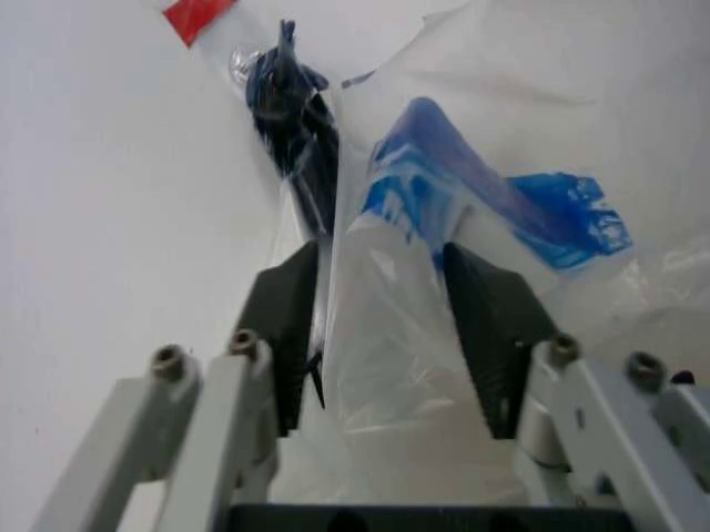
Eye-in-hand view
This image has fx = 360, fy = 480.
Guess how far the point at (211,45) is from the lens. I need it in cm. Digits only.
25.3
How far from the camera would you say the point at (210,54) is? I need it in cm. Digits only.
25.2
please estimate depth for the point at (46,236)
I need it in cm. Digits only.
21.9
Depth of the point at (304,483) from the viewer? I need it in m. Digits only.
0.218
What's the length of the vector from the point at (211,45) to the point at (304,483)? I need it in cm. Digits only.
23.0
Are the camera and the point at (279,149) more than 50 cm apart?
no
